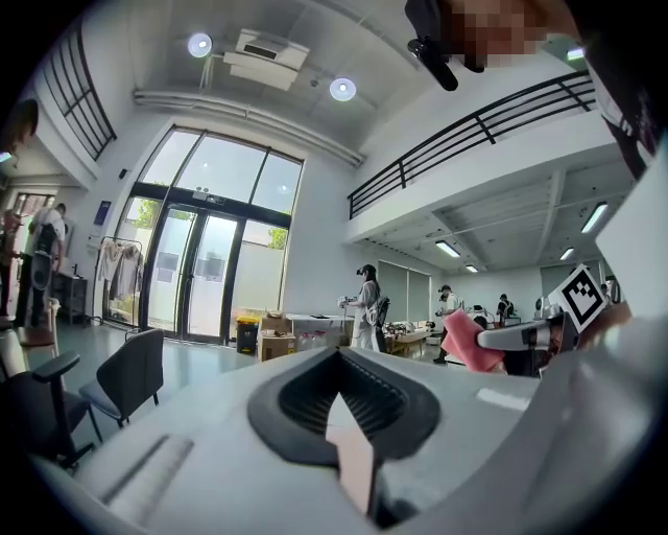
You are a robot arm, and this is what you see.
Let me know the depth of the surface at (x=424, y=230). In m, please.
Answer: It's roughly 2.855 m from the lens.
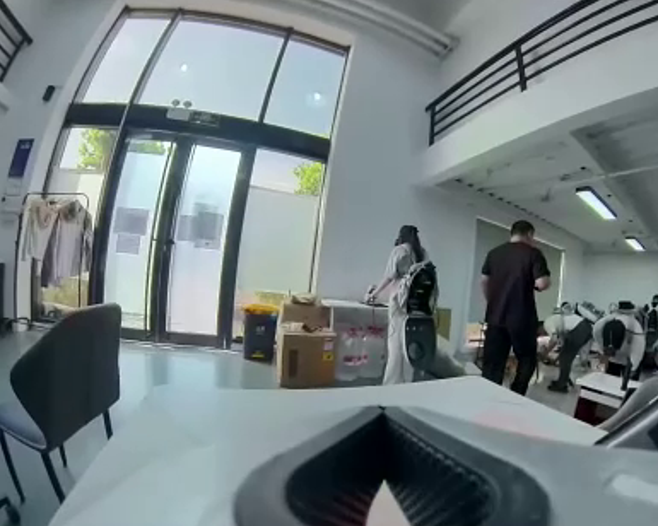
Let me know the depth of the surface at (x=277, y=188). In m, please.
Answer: It's roughly 3.057 m from the lens.
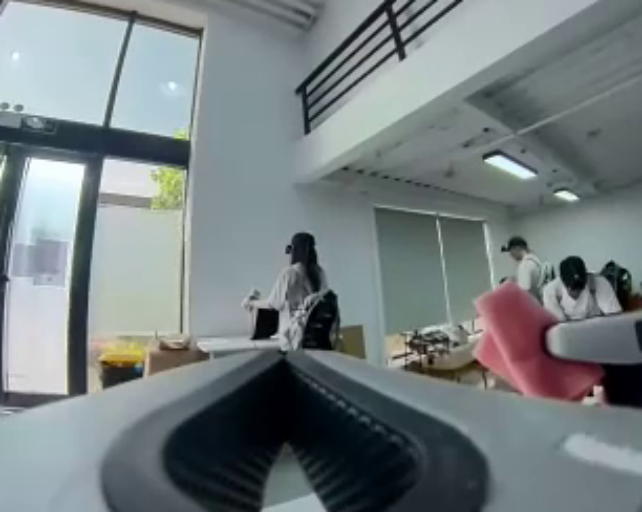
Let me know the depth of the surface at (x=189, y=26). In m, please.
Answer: It's roughly 3.038 m from the lens.
